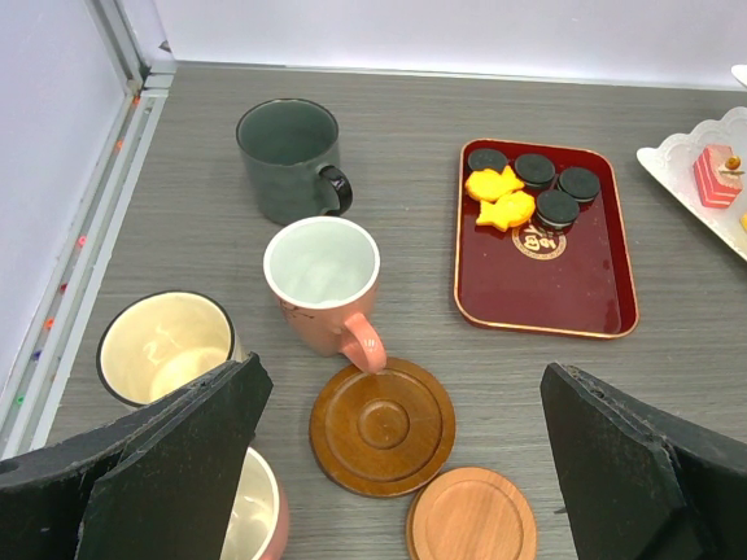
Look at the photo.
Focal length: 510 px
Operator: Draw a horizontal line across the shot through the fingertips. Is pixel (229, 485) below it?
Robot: Yes.
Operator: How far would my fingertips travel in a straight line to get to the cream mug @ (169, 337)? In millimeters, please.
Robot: 291 mm.
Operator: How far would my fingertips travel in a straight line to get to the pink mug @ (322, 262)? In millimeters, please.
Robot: 275 mm.
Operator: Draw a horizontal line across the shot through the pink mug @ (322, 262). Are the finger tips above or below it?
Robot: Below.
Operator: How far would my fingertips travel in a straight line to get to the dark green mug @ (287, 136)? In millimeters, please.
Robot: 408 mm.
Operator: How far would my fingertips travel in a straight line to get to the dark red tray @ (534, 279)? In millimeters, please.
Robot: 362 mm.
